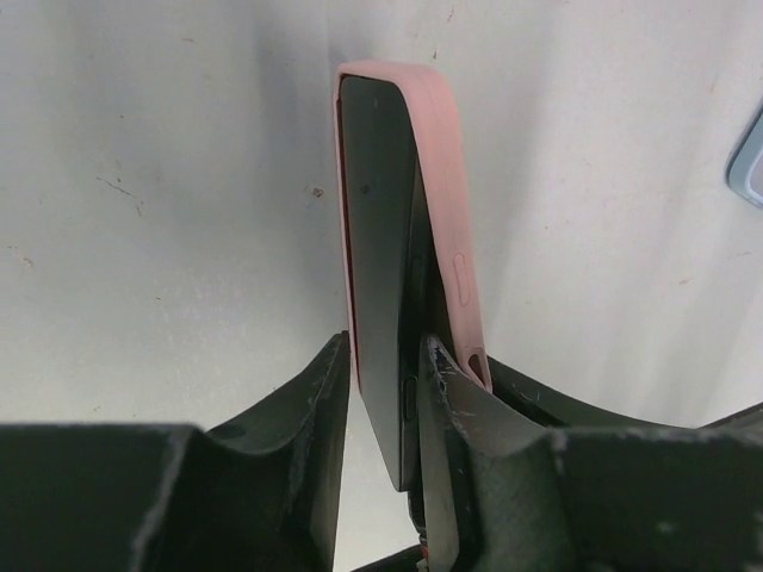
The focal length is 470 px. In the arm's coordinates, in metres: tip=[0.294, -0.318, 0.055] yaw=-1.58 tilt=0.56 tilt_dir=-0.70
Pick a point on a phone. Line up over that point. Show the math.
Phone: at (407, 227)
Where the gripper would land: (327, 272)
Error right in the image ≈ 0.008 m
Error up in the image ≈ 0.040 m
Image right, in the arm's axes = (cos(yaw), sin(yaw)) = (cos(-1.58), sin(-1.58)) = (-0.009, -1.000)
Image up, in the arm's axes = (-sin(yaw), cos(yaw)) = (1.000, -0.009)
Move = error right × image right + error up × image up = 0.008 × (-0.009, -1.000) + 0.040 × (1.000, -0.009) = (0.040, -0.008) m
Target = tip + move = (0.294, -0.318) + (0.040, -0.008) = (0.334, -0.326) m
Length of the move = √(0.040² + (-0.008)²) = 0.041 m
Lined up to begin with (within 0.02 m)? 0.041 ≥ 0.02, so no
